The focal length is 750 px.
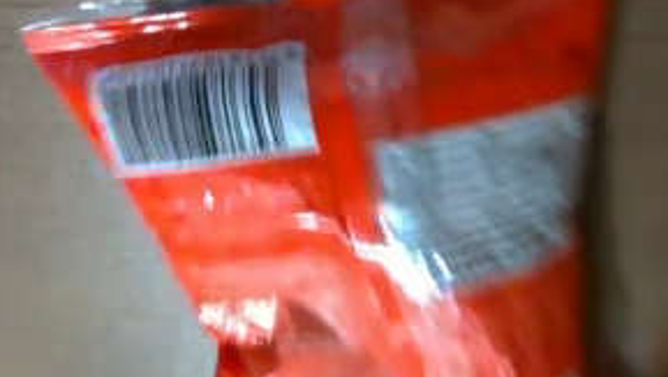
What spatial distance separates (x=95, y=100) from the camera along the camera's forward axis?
143 mm

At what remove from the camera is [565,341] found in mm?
156

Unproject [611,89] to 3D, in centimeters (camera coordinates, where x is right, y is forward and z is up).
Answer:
(5.6, 15.5, 2.0)

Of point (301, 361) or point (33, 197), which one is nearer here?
point (301, 361)

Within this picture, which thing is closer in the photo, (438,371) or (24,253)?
(438,371)

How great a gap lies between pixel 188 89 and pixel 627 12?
8.5cm

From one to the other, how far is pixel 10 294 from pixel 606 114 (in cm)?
17.6

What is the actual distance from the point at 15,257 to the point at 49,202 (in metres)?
0.027

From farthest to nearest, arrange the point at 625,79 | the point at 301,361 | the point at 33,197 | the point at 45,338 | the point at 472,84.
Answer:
the point at 45,338, the point at 33,197, the point at 301,361, the point at 625,79, the point at 472,84

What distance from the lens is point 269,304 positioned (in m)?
0.165

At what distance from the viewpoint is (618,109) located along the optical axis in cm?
15.8

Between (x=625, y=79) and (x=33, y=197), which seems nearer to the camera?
(x=625, y=79)

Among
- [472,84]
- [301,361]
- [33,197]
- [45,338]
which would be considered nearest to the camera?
[472,84]

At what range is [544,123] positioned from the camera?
0.441 ft

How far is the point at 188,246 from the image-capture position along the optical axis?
15.4cm

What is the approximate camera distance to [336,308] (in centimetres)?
16.1

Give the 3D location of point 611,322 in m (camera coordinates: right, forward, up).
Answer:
(0.069, 0.188, -0.033)

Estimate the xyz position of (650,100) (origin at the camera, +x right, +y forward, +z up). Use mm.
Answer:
(64, 155, 18)

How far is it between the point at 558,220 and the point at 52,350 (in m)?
0.168

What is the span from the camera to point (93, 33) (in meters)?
0.144

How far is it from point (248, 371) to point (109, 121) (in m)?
0.073

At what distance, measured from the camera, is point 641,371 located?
19.5 centimetres
